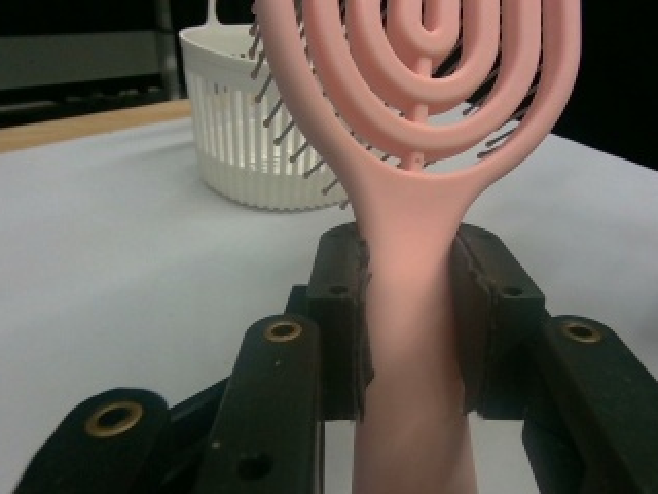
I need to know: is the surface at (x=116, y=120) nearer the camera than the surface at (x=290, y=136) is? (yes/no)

No

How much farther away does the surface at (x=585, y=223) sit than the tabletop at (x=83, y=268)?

3.6 inches

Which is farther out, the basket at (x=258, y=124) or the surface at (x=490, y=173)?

The basket at (x=258, y=124)

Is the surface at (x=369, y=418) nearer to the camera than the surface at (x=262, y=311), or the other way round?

The surface at (x=369, y=418)

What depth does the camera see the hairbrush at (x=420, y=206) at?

3.2 inches

